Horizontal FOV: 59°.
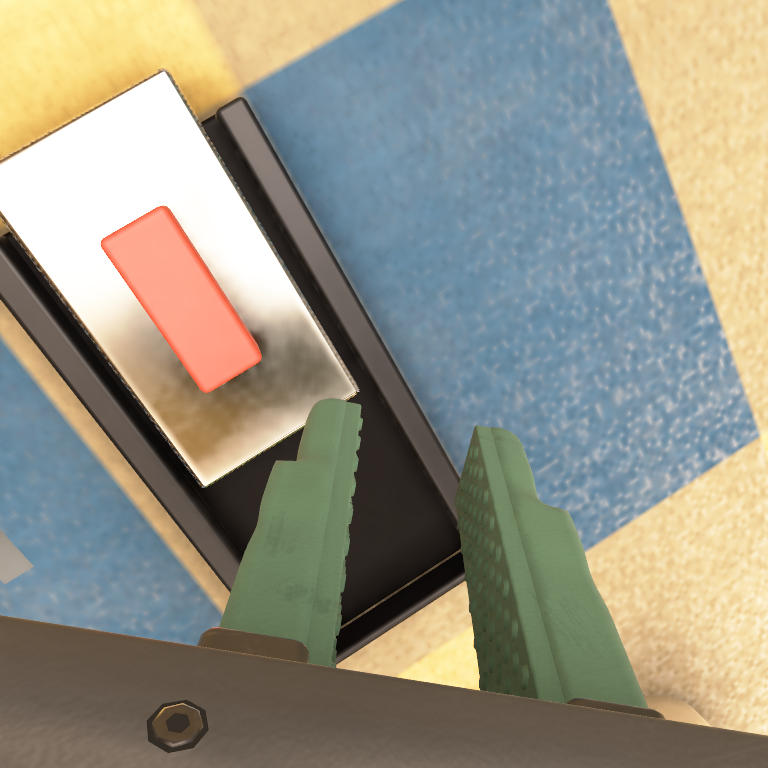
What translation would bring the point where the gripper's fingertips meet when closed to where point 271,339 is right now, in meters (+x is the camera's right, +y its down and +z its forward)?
(-0.040, -0.029, 0.057)

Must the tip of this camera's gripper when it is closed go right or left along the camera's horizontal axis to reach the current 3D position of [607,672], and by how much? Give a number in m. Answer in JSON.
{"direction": "right", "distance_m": 0.023}

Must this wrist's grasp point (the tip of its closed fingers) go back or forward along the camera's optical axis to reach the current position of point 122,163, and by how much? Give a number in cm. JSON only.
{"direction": "forward", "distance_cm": 3.4}

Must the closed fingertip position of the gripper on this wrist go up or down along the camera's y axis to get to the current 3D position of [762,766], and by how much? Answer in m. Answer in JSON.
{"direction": "down", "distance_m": 0.019}

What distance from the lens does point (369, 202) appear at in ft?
0.740

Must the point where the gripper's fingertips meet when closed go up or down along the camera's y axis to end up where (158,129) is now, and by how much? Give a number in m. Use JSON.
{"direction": "up", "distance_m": 0.085}

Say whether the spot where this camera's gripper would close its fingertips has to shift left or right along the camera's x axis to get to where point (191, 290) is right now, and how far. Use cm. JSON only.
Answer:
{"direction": "left", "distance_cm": 5.8}

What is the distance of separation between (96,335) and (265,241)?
56 mm

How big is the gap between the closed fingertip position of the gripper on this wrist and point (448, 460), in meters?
0.094

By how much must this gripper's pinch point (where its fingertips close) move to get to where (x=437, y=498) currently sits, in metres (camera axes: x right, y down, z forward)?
(0.015, 0.028, 0.108)

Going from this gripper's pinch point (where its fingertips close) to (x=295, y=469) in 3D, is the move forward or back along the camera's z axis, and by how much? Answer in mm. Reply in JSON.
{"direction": "back", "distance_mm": 36}

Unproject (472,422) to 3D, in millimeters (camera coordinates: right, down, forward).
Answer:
(33, 15, 257)

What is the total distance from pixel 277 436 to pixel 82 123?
10.5 centimetres

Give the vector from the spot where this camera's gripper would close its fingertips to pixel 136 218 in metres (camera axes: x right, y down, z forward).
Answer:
(-0.075, -0.062, 0.039)

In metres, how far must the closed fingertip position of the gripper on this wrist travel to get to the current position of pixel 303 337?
0.074

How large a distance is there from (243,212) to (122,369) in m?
0.058

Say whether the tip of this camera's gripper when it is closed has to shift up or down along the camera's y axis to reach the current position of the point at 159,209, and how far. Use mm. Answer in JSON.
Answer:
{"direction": "up", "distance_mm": 61}

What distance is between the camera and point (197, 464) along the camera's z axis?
214 mm

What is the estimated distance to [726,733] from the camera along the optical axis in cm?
6.5

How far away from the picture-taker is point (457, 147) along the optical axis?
8.98 inches
